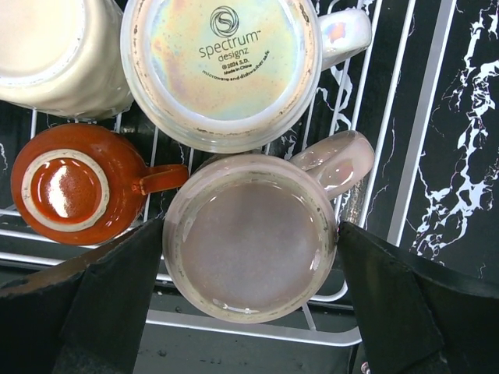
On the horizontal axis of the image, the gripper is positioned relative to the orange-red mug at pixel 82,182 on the right.
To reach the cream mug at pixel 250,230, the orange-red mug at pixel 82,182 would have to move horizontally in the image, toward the right.
